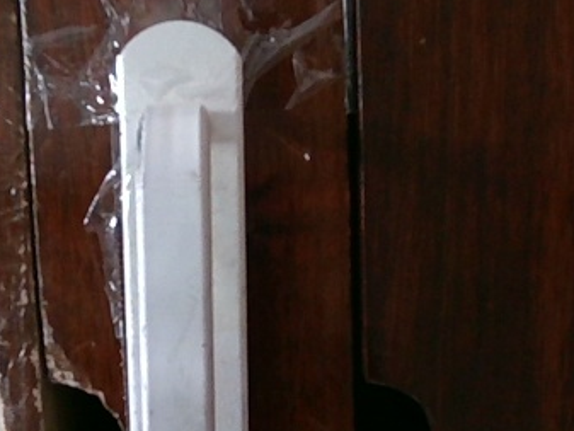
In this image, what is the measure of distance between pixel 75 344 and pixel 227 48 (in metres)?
0.084

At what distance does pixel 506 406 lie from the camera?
179 millimetres

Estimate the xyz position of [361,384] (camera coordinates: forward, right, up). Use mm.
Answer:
(175, 20, -45)

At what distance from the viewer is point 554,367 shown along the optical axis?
0.588 feet

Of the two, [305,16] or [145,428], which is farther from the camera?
[305,16]

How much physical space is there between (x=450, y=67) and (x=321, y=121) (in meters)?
0.035

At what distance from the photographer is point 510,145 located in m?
0.175

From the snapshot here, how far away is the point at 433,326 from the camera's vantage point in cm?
17.6

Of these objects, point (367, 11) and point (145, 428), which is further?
point (367, 11)

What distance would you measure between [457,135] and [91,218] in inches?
3.75

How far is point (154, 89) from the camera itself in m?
0.157

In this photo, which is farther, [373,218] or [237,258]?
[373,218]

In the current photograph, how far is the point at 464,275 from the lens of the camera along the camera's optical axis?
0.176 m

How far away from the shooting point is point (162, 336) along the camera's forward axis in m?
0.135

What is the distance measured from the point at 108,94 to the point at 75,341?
0.064 metres

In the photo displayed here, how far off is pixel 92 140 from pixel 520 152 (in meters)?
0.108

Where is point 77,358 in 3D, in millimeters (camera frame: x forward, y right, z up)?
(168, -55, -38)

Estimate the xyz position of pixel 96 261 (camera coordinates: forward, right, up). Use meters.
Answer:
(0.166, -0.049, -0.012)

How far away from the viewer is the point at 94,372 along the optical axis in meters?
0.168

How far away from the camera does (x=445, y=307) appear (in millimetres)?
176

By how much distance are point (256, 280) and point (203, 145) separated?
0.045 metres
